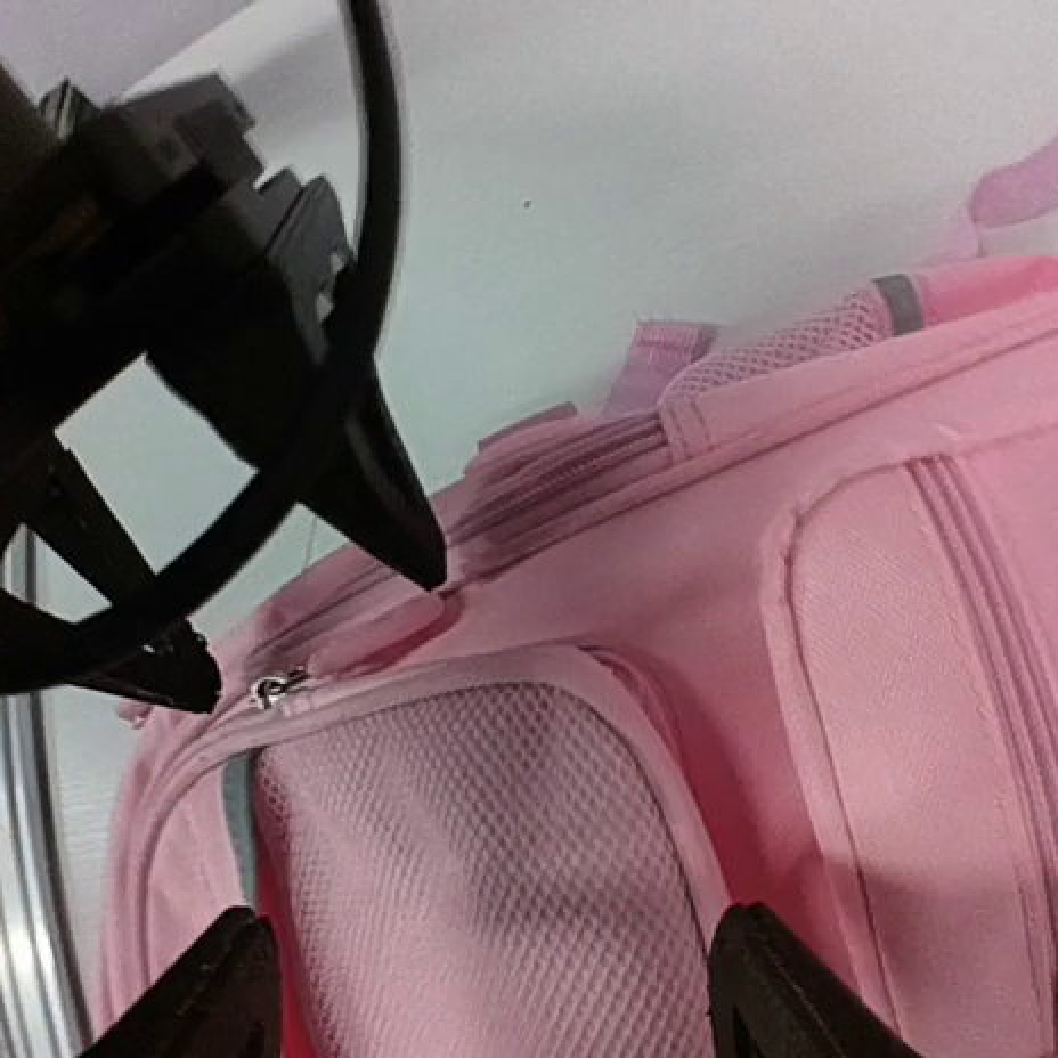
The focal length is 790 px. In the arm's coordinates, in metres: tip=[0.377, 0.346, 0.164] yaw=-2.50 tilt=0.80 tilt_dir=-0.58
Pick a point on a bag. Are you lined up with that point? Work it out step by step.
Bag: at (847, 632)
Going straight down, the gripper lands at: (591, 895)
Offset right in the picture ≈ 0.047 m
Offset up in the picture ≈ 0.044 m
Picture right, in the arm's axes = (cos(yaw), sin(yaw)) = (cos(-2.50), sin(-2.50)) = (-0.801, -0.598)
Picture up, in the arm's axes = (-sin(yaw), cos(yaw)) = (0.598, -0.801)
Move = offset right × picture right + offset up × picture up = 0.047 × (-0.801, -0.598) + 0.044 × (0.598, -0.801) = (-0.011, -0.063) m
New position = tip + move = (0.377, 0.346) + (-0.011, -0.063) = (0.366, 0.283) m
Distance to move = √((-0.011)² + (-0.063)²) = 0.064 m
Lined up (within 0.02 m)? 0.064 ≥ 0.02, so no
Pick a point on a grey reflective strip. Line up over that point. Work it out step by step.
Grey reflective strip: at (238, 774)
Going straight down, the gripper lands at: (591, 895)
Offset right in the picture ≈ -0.077 m
Offset up in the picture ≈ 0.021 m
Picture right, in the arm's axes = (cos(yaw), sin(yaw)) = (cos(-2.50), sin(-2.50)) = (-0.801, -0.598)
Picture up, in the arm's axes = (-sin(yaw), cos(yaw)) = (0.598, -0.801)
Move = offset right × picture right + offset up × picture up = -0.077 × (-0.801, -0.598) + 0.021 × (0.598, -0.801) = (0.074, 0.029) m
New position = tip + move = (0.377, 0.346) + (0.074, 0.029) = (0.451, 0.375) m
Distance to move = √(0.074² + 0.029²) = 0.079 m
Lined up before moving (within 0.02 m)? 0.079 ≥ 0.02, so no
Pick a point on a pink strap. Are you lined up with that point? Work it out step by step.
Pink strap: at (1024, 192)
Going straight down, the gripper lands at: (591, 895)
Offset right in the picture ≈ 0.166 m
Offset up in the picture ≈ 0.228 m
Picture right, in the arm's axes = (cos(yaw), sin(yaw)) = (cos(-2.50), sin(-2.50)) = (-0.801, -0.598)
Picture up, in the arm's axes = (-sin(yaw), cos(yaw)) = (0.598, -0.801)
Move = offset right × picture right + offset up × picture up = 0.166 × (-0.801, -0.598) + 0.228 × (0.598, -0.801) = (0.003, -0.282) m
New position = tip + move = (0.377, 0.346) + (0.003, -0.282) = (0.380, 0.064) m
Distance to move = √(0.003² + (-0.282)²) = 0.282 m
Lined up (within 0.02 m)? 0.282 ≥ 0.02, so no
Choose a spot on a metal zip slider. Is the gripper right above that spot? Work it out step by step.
Metal zip slider: at (279, 685)
Going straight down, the gripper lands at: (591, 895)
Offset right in the picture ≈ -0.070 m
Offset up in the picture ≈ 0.041 m
Picture right, in the arm's axes = (cos(yaw), sin(yaw)) = (cos(-2.50), sin(-2.50)) = (-0.801, -0.598)
Picture up, in the arm's axes = (-sin(yaw), cos(yaw)) = (0.598, -0.801)
Move = offset right × picture right + offset up × picture up = -0.070 × (-0.801, -0.598) + 0.041 × (0.598, -0.801) = (0.081, 0.009) m
New position = tip + move = (0.377, 0.346) + (0.081, 0.009) = (0.458, 0.355) m
Distance to move = √(0.081² + 0.009²) = 0.081 m
Lined up (within 0.02 m)? 0.081 ≥ 0.02, so no
